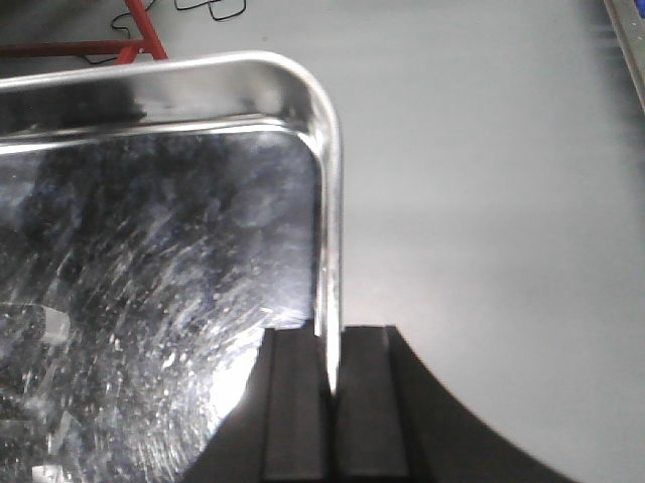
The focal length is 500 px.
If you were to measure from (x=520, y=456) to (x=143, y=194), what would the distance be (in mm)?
194

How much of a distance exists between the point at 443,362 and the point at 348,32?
4.772 ft

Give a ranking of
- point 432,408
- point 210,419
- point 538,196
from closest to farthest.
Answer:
point 432,408 → point 210,419 → point 538,196

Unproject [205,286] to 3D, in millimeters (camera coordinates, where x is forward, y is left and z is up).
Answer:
(206, 48, -25)

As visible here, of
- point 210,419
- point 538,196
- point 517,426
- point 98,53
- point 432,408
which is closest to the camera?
point 432,408

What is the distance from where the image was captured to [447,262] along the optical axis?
4.169 feet

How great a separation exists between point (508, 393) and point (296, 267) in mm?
957

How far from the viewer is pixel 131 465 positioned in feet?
0.597

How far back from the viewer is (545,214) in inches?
49.11

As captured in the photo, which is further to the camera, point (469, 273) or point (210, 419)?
point (469, 273)

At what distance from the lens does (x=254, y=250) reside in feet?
0.679

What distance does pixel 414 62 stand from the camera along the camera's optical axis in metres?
1.853

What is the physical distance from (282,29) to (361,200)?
0.980 meters

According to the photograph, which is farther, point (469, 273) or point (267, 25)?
point (267, 25)

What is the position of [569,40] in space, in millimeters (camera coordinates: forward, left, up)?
(1780, -873, 653)

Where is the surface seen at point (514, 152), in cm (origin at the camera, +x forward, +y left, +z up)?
(154.6, -59.1, 22.5)

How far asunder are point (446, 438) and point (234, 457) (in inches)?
1.34

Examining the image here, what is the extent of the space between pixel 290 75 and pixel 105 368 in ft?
0.453

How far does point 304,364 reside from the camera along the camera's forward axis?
10.4cm

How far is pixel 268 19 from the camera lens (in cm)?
216.6

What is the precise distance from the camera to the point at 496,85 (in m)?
1.723

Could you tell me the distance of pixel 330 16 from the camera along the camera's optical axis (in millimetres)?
2100

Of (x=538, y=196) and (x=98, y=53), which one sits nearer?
(x=538, y=196)
